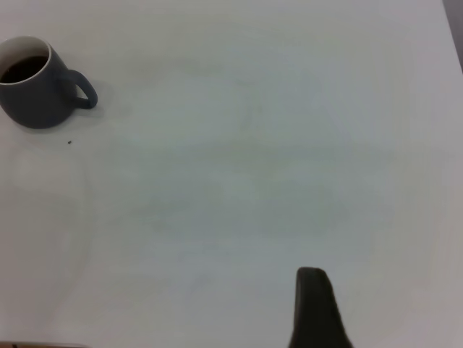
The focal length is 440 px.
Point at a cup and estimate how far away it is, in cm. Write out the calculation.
Pixel: (33, 86)
Edges: (48, 43), (48, 127)
Span in pixels = 127 - 43 = 84 px
True span ≈ 10.1 cm
Depth = focal length × true span / span in pixels = 440 × 10.1 / 84 = 52.9 cm
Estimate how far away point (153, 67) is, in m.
0.597
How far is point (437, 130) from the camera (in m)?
0.549
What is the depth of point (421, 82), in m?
0.583
